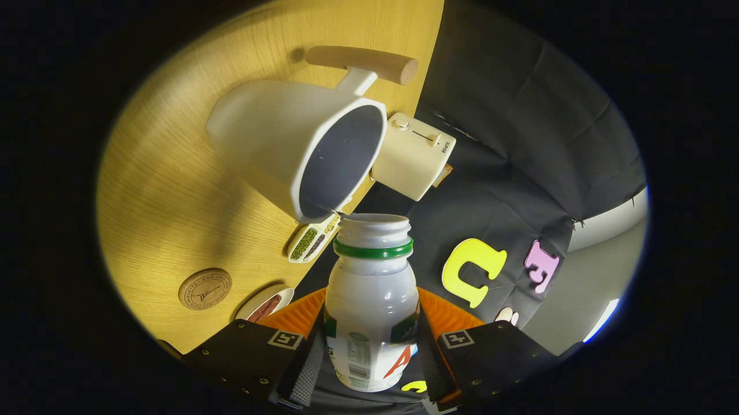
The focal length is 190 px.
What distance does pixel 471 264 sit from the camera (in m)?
0.68

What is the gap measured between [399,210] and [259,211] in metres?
0.55

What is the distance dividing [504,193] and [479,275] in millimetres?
455

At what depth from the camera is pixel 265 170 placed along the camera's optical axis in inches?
3.01

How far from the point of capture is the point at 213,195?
12.9cm

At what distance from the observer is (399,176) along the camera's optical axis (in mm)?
436

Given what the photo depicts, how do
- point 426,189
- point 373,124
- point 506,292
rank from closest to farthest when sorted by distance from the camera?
1. point 373,124
2. point 426,189
3. point 506,292

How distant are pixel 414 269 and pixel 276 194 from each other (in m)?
0.66

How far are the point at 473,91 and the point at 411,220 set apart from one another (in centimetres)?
69.5

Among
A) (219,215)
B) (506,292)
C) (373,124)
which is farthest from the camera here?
(506,292)

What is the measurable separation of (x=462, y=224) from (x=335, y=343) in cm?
73.4

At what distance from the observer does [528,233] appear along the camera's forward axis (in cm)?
72.0

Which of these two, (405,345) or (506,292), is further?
(506,292)

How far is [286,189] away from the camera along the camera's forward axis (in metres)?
0.07

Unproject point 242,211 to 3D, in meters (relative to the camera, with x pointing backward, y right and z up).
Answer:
(-0.181, -0.152, 0.005)

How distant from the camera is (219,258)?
168 mm

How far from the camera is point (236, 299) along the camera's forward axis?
0.23m

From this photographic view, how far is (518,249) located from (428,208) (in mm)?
533

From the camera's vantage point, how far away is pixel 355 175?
0.435ft

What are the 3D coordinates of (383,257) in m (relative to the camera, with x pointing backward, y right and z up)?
(-0.085, 0.004, -0.022)

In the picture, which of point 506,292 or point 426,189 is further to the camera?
point 506,292

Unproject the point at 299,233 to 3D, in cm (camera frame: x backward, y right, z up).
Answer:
(-32.4, -13.4, -3.9)

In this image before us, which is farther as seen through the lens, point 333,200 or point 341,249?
point 333,200
